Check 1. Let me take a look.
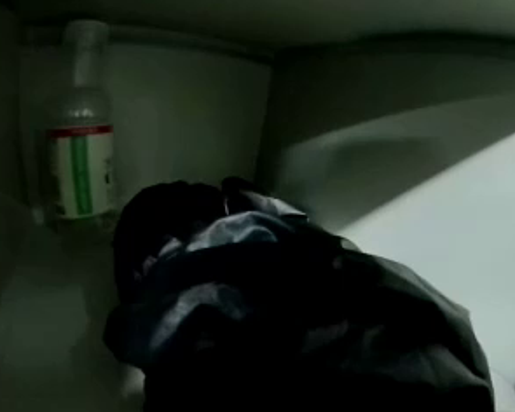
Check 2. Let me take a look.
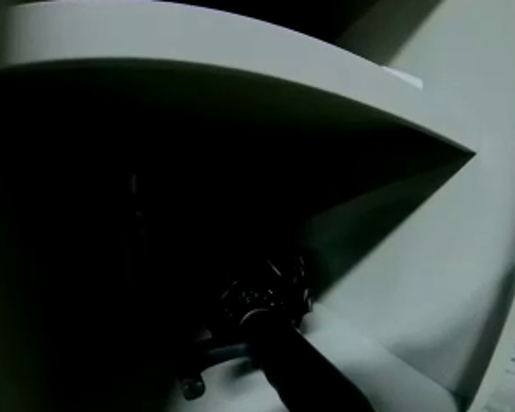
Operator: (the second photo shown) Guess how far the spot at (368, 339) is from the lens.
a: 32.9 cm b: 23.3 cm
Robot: b
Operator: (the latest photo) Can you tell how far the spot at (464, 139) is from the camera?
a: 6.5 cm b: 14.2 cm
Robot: b
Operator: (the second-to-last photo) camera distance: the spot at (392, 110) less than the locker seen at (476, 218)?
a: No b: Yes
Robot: a
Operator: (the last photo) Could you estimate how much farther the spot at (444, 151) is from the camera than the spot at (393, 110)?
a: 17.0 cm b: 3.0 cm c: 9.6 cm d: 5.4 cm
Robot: d
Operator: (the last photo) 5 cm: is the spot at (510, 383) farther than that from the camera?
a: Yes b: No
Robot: a
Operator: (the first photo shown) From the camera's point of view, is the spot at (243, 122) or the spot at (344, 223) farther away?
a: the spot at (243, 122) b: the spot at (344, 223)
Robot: a
